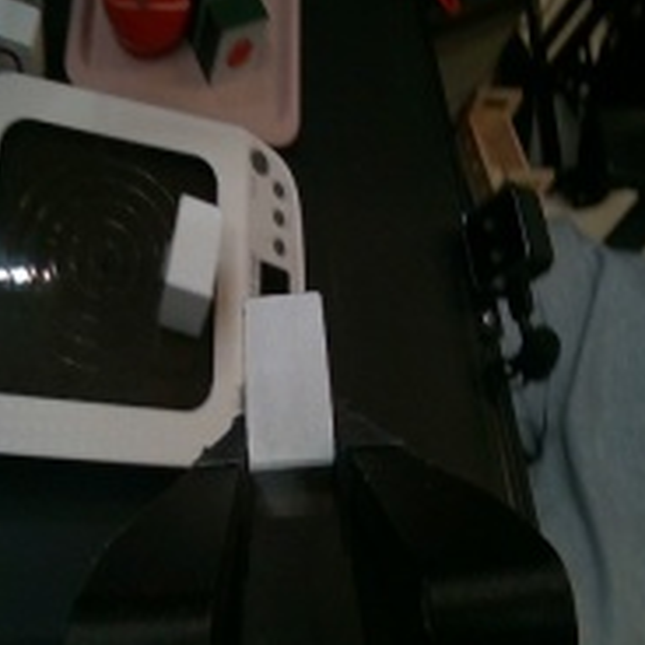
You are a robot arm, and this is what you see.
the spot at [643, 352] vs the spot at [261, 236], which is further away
the spot at [643, 352]

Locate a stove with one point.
[36, 390]

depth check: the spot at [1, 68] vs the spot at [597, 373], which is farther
the spot at [597, 373]

